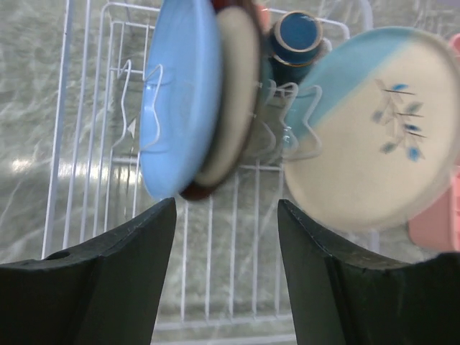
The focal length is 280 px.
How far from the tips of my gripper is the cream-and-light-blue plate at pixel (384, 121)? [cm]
About 20.0 centimeters from the cream-and-light-blue plate at pixel (384, 121).
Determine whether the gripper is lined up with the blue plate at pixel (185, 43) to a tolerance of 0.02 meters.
no
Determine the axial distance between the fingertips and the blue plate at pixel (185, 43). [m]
About 0.193 meters along the axis.
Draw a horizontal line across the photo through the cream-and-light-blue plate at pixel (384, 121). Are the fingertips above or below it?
The fingertips appear below the cream-and-light-blue plate at pixel (384, 121) in the photo.
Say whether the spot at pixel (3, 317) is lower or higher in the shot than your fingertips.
The spot at pixel (3, 317) is lower in the shot.
